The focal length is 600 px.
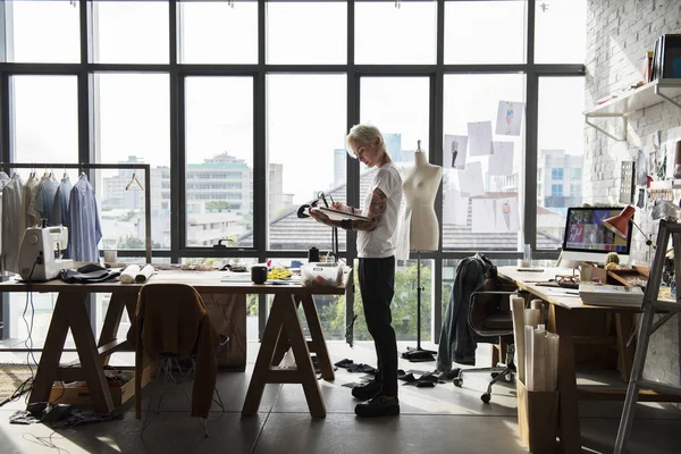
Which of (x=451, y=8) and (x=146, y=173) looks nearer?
(x=146, y=173)

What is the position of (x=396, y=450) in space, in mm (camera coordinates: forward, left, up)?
(3076, -287, -1139)

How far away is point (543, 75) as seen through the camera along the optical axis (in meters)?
5.43

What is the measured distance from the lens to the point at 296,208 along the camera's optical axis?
18.4 ft

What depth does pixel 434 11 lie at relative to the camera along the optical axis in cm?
543

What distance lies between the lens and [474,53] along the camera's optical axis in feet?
17.8

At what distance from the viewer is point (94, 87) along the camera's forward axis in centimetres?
557

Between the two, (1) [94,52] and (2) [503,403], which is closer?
(2) [503,403]

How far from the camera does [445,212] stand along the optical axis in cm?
554

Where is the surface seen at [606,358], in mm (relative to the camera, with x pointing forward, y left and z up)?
(4727, -2089, -1029)

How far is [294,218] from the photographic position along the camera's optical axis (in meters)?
5.59

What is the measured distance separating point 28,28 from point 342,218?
391 centimetres

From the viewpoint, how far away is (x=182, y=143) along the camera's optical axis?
18.1ft

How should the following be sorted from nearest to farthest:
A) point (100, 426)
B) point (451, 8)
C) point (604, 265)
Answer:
point (100, 426) → point (604, 265) → point (451, 8)

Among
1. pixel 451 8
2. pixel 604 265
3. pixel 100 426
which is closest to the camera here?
pixel 100 426

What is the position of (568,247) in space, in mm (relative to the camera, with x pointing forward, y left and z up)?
(4312, -1629, -150)

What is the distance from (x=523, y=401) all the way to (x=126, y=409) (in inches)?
93.1

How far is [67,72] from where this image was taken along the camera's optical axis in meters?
5.49

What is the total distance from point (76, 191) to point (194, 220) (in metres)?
1.08

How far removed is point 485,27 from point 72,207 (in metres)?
3.88

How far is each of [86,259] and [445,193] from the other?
10.3 ft

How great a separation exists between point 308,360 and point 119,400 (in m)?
1.24

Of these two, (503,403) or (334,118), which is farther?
(334,118)
